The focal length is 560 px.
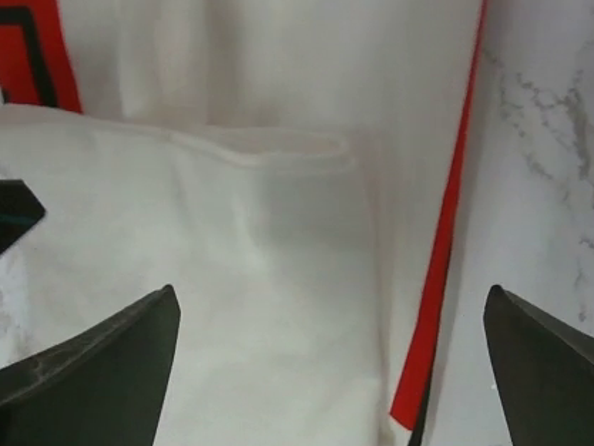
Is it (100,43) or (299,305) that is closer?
(299,305)

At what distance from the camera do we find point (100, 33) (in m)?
0.228

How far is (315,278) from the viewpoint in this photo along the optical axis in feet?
0.569

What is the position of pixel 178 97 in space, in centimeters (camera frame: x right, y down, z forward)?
(-4.5, -4.8, 21.9)

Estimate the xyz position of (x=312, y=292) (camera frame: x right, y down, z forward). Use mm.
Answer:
(5, 22, 176)

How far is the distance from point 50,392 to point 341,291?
0.101m

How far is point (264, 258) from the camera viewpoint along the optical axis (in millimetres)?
175

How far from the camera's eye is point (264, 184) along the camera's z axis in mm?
162

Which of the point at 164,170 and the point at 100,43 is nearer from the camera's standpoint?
the point at 164,170

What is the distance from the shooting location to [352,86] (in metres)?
0.189

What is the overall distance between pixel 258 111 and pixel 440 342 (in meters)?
0.108

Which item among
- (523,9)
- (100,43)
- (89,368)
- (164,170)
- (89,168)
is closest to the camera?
(89,368)

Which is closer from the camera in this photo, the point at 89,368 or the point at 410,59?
the point at 89,368

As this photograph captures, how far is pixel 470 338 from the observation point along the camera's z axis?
19.5 centimetres

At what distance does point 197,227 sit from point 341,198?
54 millimetres

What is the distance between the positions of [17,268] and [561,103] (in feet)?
0.841

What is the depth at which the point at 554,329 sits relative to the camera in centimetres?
10.8

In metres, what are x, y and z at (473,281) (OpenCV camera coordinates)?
(0.061, 0.020, 0.189)

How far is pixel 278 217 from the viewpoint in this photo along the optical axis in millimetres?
166

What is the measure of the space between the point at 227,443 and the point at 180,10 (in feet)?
0.541

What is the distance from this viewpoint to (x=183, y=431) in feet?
0.729

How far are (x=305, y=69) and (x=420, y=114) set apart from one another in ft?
0.145

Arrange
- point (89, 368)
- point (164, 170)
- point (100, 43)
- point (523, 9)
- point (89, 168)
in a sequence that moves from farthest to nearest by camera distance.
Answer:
point (100, 43)
point (89, 168)
point (164, 170)
point (523, 9)
point (89, 368)
